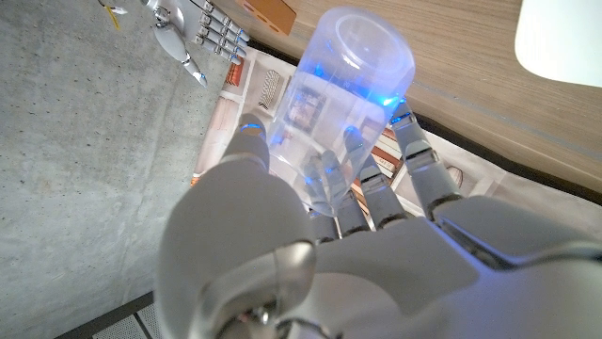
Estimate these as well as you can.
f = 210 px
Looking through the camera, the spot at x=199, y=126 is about 1060 mm away.
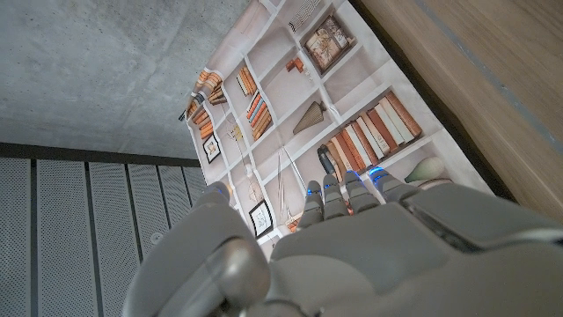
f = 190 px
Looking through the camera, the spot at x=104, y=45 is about 825 mm away.
